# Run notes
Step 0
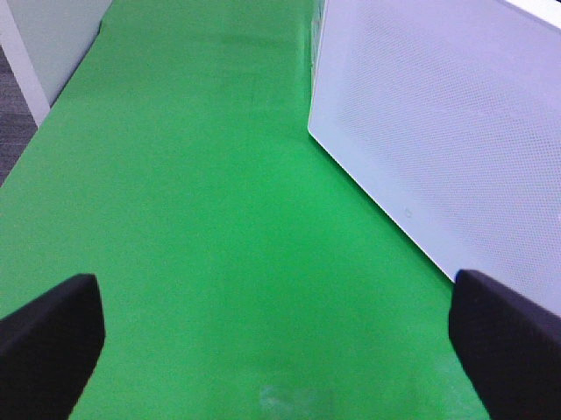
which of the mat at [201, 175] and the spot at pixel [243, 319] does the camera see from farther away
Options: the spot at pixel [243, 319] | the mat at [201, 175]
the mat at [201, 175]

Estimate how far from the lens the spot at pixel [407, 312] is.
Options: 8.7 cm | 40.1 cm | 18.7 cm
40.1 cm

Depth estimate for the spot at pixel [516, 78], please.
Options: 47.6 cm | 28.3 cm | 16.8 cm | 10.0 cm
28.3 cm

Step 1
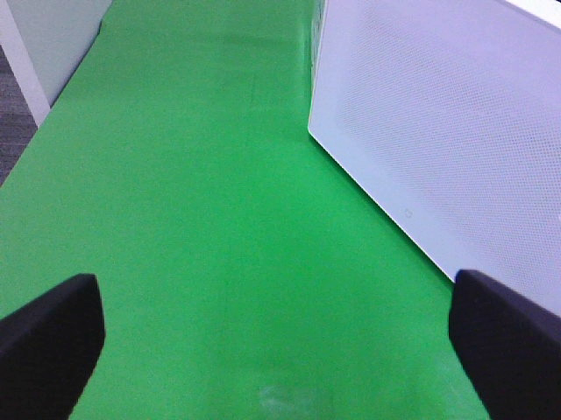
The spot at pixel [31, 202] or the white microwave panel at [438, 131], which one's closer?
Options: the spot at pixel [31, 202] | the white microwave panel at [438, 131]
the white microwave panel at [438, 131]

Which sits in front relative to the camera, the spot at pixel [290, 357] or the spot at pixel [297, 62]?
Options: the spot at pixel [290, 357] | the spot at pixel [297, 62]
the spot at pixel [290, 357]

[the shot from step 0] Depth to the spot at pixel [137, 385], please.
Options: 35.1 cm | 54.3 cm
35.1 cm

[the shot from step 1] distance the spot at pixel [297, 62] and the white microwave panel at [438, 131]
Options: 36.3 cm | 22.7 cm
36.3 cm

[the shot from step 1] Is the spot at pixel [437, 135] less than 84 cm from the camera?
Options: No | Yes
Yes

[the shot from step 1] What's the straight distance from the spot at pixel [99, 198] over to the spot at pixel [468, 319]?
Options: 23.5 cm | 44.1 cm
44.1 cm

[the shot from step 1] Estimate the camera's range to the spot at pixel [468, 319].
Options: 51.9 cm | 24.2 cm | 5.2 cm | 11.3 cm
11.3 cm

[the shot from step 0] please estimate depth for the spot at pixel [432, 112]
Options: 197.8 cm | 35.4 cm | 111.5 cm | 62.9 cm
35.4 cm

